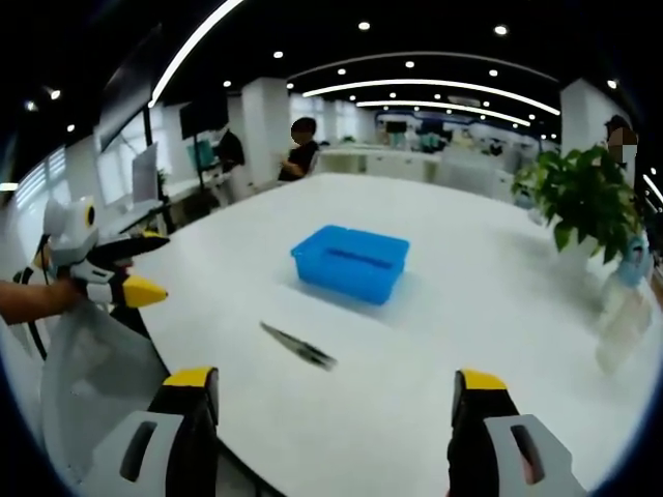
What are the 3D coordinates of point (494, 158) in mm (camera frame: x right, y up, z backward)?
(1107, 731, -1079)

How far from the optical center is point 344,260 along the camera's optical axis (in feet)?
1.364

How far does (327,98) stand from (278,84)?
2418 mm

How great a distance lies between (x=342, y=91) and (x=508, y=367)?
670.5 centimetres

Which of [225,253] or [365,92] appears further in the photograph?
[365,92]

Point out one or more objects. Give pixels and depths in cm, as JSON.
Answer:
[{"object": "tweezers", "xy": [297, 346], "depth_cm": 26.1}]

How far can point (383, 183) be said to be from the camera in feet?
3.169

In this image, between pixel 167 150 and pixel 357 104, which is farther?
pixel 357 104

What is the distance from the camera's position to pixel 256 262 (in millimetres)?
436

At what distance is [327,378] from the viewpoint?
8.73 inches

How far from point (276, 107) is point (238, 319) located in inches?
167.08

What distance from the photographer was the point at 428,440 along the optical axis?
0.147 metres

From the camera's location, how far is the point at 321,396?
0.668 feet

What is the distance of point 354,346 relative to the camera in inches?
10.18

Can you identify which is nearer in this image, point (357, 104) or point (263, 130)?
point (263, 130)

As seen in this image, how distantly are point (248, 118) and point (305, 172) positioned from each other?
279.6 cm

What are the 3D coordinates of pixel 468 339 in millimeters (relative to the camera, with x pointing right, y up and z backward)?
(182, -100, -244)

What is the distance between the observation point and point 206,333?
27.6cm
